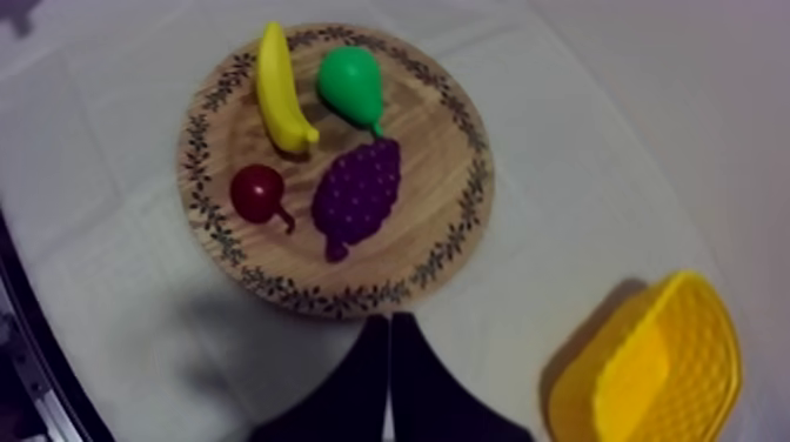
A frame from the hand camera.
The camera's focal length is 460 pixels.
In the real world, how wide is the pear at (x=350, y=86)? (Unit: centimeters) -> About 6.4 cm.
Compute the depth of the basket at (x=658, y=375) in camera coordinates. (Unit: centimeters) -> I'd say 48.2 cm.
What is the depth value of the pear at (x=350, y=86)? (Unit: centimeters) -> The pear at (x=350, y=86) sits about 41.8 cm away.
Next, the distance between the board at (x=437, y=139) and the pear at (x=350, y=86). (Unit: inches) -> Roughly 4.3 in.
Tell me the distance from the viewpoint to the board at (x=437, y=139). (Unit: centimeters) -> It's 47.3 cm away.
